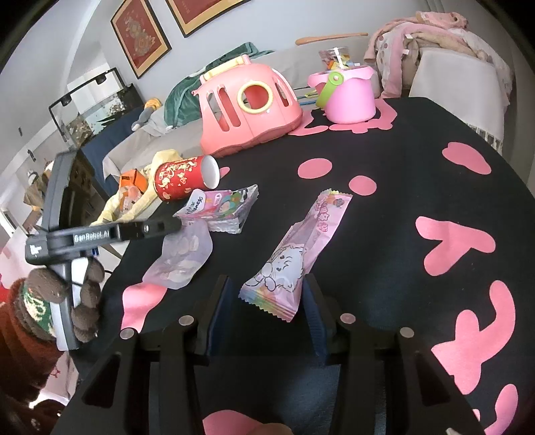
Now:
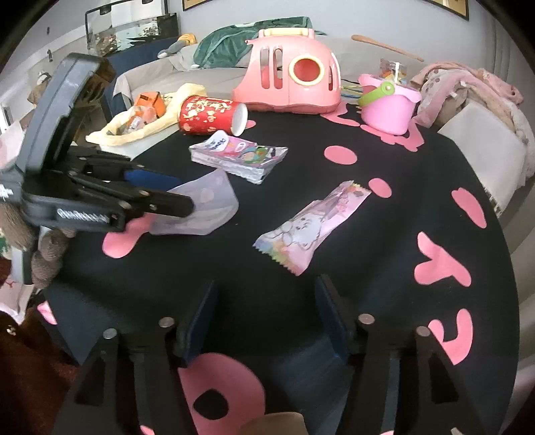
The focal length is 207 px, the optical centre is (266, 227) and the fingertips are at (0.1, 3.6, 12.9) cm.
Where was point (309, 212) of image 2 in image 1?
[287, 246]
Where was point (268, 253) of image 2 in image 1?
[254, 303]
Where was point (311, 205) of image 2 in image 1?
[289, 234]
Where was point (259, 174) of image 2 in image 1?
[236, 223]
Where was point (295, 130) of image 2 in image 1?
[267, 160]
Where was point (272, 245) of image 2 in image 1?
[256, 293]
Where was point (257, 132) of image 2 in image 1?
[232, 176]
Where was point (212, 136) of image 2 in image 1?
[190, 197]
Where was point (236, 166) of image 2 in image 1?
[213, 223]
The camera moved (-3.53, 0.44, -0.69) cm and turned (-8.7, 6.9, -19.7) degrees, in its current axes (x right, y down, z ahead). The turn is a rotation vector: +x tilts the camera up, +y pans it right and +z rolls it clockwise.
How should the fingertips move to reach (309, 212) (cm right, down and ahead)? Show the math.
Match in image 1: (287, 246)
Lens distortion: small
Without the rotation = (287, 246) rotated by (8.7, -6.9, 19.7) degrees = (260, 217)
Parallax in x = 260 - 309 = -49 px
Pixels from centre = 260 - 266 = -6 px
Depth = (focal length × move right - pixels from centre × move ahead) / parallax = (207 × (-3.53) - (-6) × (-0.69)) / (-49) = (-730.71 - 4.14) / (-49) = -734.85 / (-49) = 15.0 cm
Right of the camera = (x - centre x) × depth / focal length = (309 - 266) × 15.0 / 207 = 3.1 cm
Down from the camera = (y - centre y) × depth / focal length = (212 - 227) × 15.0 / 207 = -1.1 cm
From the fingertips = (right, down, depth) - fingertips = (3.1, -1.1, 15.0) - (0.1, 3.6, 12.9) = (3.0, -4.7, 2.1) cm
Between the fingers? no
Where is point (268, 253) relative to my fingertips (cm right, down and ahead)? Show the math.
Match in image 1: (254, 303)
Lens distortion: small
Without the rotation = (254, 303) rotated by (8.7, -6.9, 19.7) degrees = (211, 258)
Parallax in x = 211 - 268 = -57 px
Pixels from centre = 211 - 266 = -55 px
Depth = (focal length × move right - pixels from centre × move ahead) / parallax = (207 × (-3.53) - (-55) × (-0.69)) / (-57) = (-730.71 - 37.95) / (-57) = -768.66 / (-57) = 13.5 cm
Right of the camera = (x - centre x) × depth / focal length = (268 - 266) × 13.5 / 207 = 0.1 cm
Down from the camera = (y - centre y) × depth / focal length = (253 - 227) × 13.5 / 207 = 1.7 cm
From the fingertips = (right, down, depth) - fingertips = (0.1, 1.7, 13.5) - (0.1, 3.6, 12.9) = (0.0, -1.9, 0.6) cm
Between the fingers? maybe
